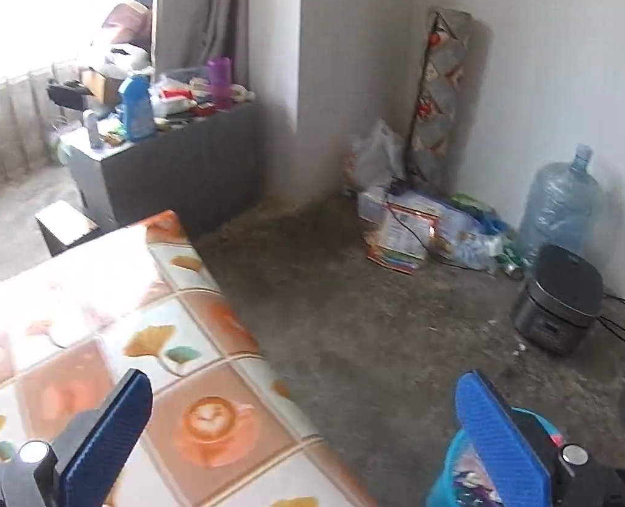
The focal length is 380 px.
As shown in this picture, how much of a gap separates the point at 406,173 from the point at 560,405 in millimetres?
1038

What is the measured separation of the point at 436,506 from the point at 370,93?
1347 mm

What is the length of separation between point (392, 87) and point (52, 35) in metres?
1.862

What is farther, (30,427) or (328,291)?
(328,291)

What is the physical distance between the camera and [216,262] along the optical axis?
115.0cm

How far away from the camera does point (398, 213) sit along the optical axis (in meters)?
1.236

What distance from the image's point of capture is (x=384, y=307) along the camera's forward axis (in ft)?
3.395

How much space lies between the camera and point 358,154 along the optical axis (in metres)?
1.360

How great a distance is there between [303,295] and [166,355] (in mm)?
752

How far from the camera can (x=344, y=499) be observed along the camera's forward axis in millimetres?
225

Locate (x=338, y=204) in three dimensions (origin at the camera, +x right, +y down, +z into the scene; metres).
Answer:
(0.101, -0.188, 1.454)

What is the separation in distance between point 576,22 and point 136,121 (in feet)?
4.633

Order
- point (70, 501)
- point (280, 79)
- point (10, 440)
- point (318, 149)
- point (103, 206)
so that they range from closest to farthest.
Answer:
1. point (70, 501)
2. point (10, 440)
3. point (103, 206)
4. point (280, 79)
5. point (318, 149)

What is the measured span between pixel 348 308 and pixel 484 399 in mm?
945

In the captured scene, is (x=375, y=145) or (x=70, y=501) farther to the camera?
(x=375, y=145)

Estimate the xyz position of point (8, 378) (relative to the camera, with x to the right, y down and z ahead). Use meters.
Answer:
(-0.299, 0.120, 0.267)

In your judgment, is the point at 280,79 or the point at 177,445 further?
the point at 280,79

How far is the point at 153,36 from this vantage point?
1068 mm

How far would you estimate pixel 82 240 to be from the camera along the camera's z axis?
0.947m

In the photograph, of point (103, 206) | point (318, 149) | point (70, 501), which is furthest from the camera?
point (318, 149)

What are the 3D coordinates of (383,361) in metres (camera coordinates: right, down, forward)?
(0.175, 0.264, 0.887)

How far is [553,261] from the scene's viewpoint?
3.022 ft

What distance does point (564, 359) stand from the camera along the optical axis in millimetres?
889
